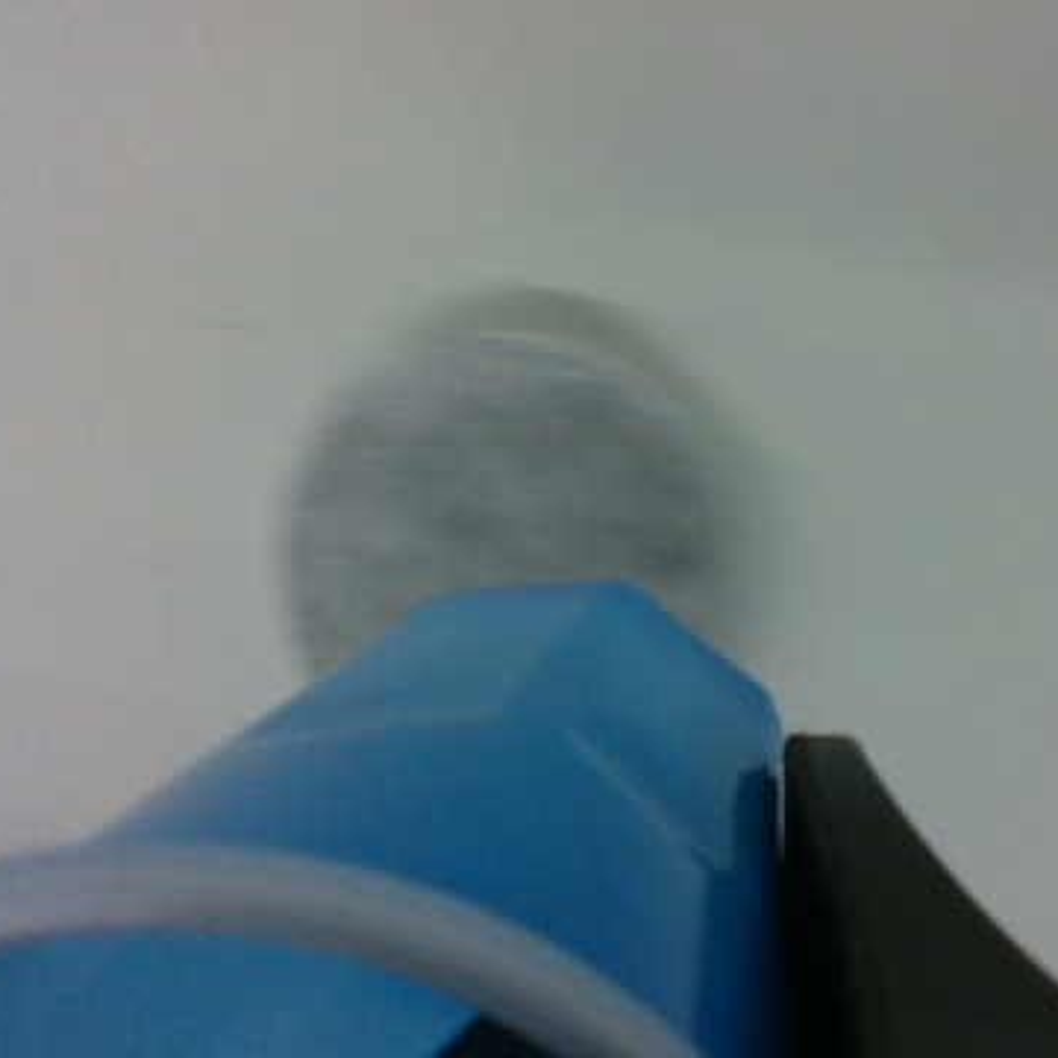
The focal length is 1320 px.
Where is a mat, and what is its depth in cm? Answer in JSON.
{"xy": [509, 468], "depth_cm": 22.6}
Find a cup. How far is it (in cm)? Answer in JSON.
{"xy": [451, 809], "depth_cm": 16.7}
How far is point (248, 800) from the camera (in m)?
0.205
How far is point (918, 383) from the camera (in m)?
0.219
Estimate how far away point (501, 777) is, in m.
0.174
